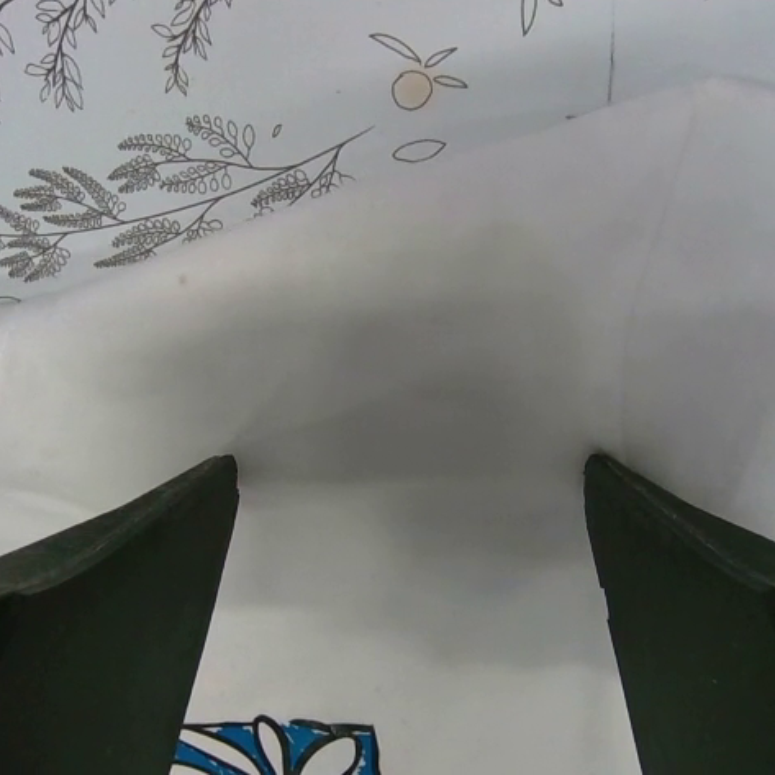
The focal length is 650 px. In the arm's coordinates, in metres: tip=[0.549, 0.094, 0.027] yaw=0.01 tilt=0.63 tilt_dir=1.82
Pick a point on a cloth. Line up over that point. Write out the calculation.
Cloth: pixel (682, 282)
Going straight down, the gripper lands at: (417, 454)
Offset right in the image ≈ 0.057 m
Offset up in the image ≈ 0.043 m
Image right, in the arm's axes = (cos(yaw), sin(yaw)) = (cos(0.01), sin(0.01)) = (1.000, 0.010)
Image up, in the arm's axes = (-sin(yaw), cos(yaw)) = (-0.010, 1.000)
Move = offset right × image right + offset up × image up = 0.057 × (1.000, 0.010) + 0.043 × (-0.010, 1.000) = (0.057, 0.044) m
Target = tip + move = (0.549, 0.094) + (0.057, 0.044) = (0.606, 0.138) m
Distance to move = √(0.057² + 0.044²) = 0.072 m
Lined up already (within 0.02 m)? 0.072 ≥ 0.02, so no
